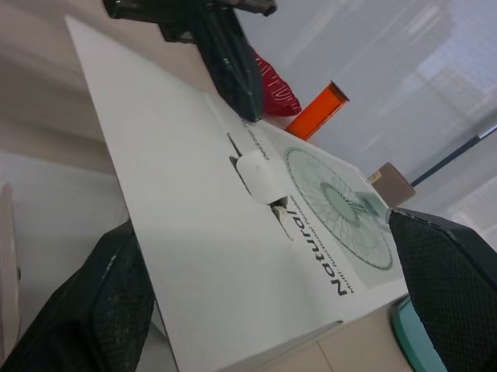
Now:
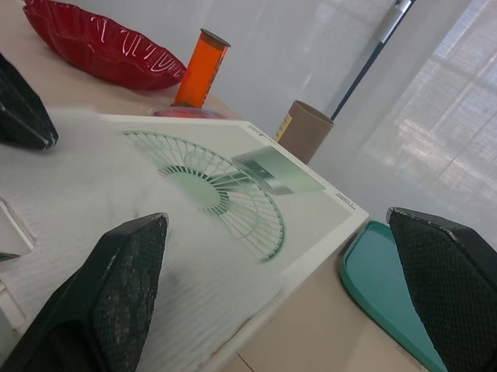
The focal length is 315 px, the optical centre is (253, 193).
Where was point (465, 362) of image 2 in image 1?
on the gripper
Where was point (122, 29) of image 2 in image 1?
[258, 57]
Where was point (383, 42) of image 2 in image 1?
[480, 137]
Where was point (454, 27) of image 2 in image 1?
out of view
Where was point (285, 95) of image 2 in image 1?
[370, 152]
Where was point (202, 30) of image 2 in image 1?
[332, 82]
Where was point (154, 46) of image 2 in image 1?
[277, 78]
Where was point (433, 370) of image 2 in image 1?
out of view
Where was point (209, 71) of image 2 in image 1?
[324, 115]
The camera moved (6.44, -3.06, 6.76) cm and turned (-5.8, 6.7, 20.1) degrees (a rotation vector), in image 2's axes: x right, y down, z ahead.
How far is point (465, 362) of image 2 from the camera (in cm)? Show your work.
Same point in image 1: it moves with the camera, so can't triangulate
Depth ≈ 6.6 cm
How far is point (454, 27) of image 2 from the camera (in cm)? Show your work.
Same point in image 1: out of view, so can't triangulate
Depth ≈ 55.9 cm
